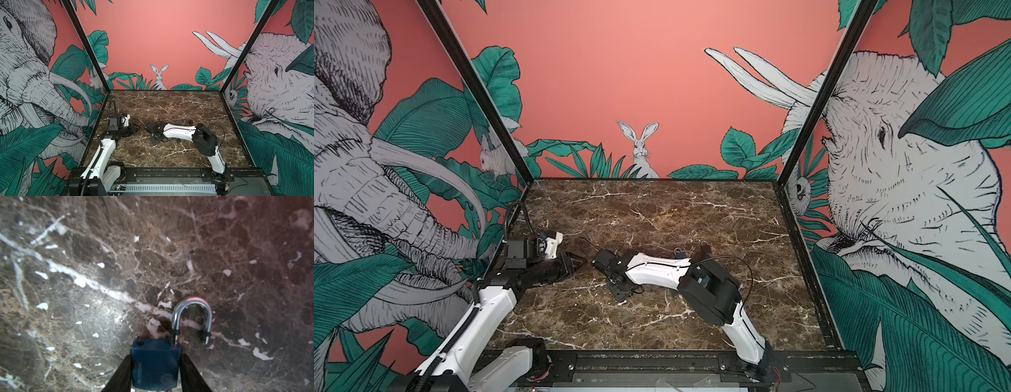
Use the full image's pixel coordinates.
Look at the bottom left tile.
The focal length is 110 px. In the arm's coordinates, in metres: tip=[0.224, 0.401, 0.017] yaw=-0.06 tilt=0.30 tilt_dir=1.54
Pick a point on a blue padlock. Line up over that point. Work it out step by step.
Blue padlock: pixel (155, 363)
Where the gripper would land: (154, 360)
Offset right in the image ≈ 0.001 m
Offset up in the image ≈ 0.006 m (as if seen from straight overhead; perspective puts the point's pixel below the landing spot)
Image right, in the arm's axes = (cos(yaw), sin(yaw)) = (cos(-0.06), sin(-0.06)) = (0.998, -0.060)
Image up, in the arm's axes = (-sin(yaw), cos(yaw)) = (0.060, 0.998)
Move = offset right × image right + offset up × image up = 0.001 × (0.998, -0.060) + 0.006 × (0.060, 0.998) = (0.001, 0.006) m
New position = tip + move = (0.224, 0.401) + (0.001, 0.006) = (0.225, 0.407) m
Distance to move = √(0.001² + 0.006²) = 0.006 m
Lined up before the move (within 0.02 m)? 0.006 < 0.02, so yes
